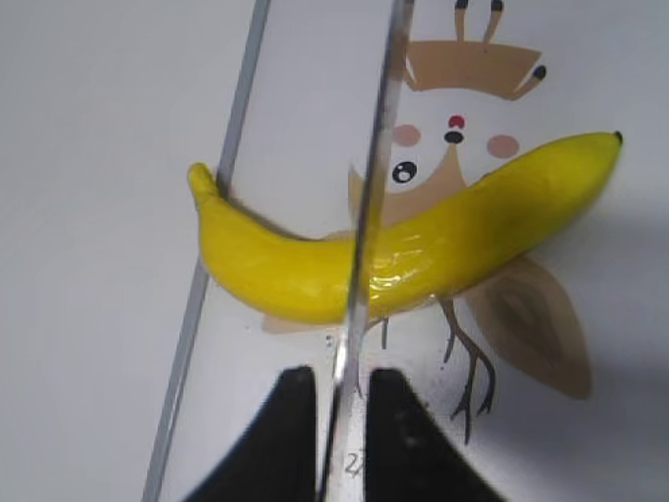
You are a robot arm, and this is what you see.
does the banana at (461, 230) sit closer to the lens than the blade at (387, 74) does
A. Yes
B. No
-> A.
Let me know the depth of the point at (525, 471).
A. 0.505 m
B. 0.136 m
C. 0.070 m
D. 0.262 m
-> D.
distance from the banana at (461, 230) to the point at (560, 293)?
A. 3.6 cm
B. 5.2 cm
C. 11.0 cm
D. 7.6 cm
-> B.
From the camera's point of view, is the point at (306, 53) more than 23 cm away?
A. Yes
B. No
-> A.
